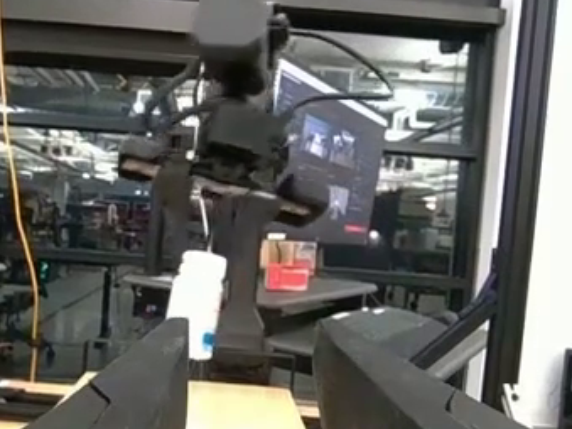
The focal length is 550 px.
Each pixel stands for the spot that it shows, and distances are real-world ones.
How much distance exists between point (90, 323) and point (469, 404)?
3420mm

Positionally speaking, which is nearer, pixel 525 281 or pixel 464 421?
pixel 464 421

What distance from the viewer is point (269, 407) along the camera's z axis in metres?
0.453

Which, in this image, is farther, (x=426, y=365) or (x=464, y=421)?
(x=426, y=365)

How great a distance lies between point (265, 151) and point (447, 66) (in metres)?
3.423

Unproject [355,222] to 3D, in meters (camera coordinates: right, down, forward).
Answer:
(0.182, 0.024, 1.550)

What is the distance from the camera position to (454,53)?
363.0 centimetres

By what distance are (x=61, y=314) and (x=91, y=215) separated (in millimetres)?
643

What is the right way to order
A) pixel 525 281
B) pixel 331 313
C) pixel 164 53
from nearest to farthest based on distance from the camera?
pixel 525 281 → pixel 331 313 → pixel 164 53

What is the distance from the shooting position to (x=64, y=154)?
3.149 metres

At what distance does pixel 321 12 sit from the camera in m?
3.391

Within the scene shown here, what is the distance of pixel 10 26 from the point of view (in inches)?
110.56

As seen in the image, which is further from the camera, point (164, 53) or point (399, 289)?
point (399, 289)

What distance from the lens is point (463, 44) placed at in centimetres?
364.6

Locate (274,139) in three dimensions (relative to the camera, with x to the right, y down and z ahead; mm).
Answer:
(-12, -60, 453)

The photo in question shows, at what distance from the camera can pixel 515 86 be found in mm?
784

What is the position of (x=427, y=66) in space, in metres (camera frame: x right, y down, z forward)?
(0.854, -0.907, 3.603)

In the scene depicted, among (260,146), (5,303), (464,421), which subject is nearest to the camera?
(464,421)

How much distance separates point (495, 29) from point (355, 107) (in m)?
2.597

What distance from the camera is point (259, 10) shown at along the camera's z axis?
1.474 ft

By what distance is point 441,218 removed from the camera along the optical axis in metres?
3.597

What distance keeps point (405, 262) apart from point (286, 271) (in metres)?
2.339

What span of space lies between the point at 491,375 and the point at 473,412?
78.0 centimetres
